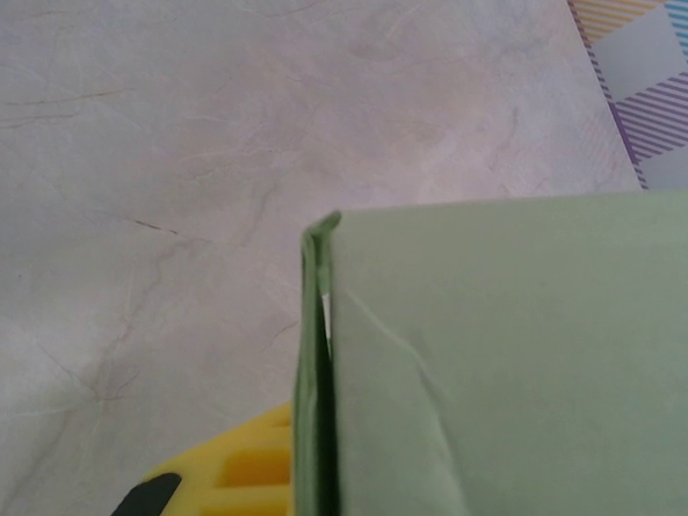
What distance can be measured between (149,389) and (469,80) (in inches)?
13.02

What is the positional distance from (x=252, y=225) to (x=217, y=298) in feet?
0.131

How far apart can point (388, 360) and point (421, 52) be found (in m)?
0.325

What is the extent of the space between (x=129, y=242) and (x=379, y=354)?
0.484 ft

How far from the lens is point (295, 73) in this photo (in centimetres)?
25.5

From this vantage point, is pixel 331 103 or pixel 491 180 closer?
pixel 331 103

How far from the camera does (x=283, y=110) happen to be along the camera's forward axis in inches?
9.61

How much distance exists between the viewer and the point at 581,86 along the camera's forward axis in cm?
52.8

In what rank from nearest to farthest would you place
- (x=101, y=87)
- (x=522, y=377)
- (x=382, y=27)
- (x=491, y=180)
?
(x=522, y=377) → (x=101, y=87) → (x=382, y=27) → (x=491, y=180)

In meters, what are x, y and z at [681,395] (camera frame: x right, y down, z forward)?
(0.045, 0.019, 0.062)

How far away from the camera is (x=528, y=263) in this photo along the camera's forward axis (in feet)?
0.239

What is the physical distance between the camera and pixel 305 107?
0.255 metres

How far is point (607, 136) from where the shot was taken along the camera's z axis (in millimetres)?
542

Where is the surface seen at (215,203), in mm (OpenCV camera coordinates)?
(-59, -25, 207)

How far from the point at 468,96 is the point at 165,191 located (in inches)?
10.46

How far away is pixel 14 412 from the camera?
0.479 feet

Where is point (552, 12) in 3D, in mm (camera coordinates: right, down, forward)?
(245, -288, 527)

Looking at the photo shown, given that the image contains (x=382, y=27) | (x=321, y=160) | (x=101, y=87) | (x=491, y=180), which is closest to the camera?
(x=101, y=87)

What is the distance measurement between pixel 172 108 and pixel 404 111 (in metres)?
0.161

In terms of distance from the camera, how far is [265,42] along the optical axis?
0.810ft

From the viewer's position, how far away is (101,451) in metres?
0.158

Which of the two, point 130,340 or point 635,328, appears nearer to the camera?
point 635,328

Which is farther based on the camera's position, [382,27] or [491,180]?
[491,180]
